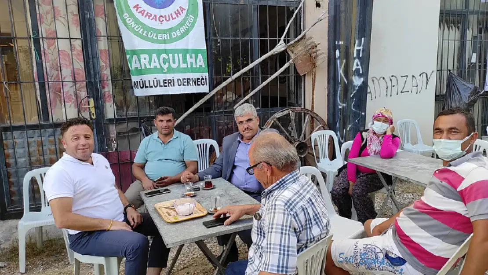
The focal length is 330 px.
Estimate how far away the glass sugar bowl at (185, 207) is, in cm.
189.7
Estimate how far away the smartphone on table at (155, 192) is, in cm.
238.3
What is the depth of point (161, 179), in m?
2.793
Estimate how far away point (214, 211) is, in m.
1.915
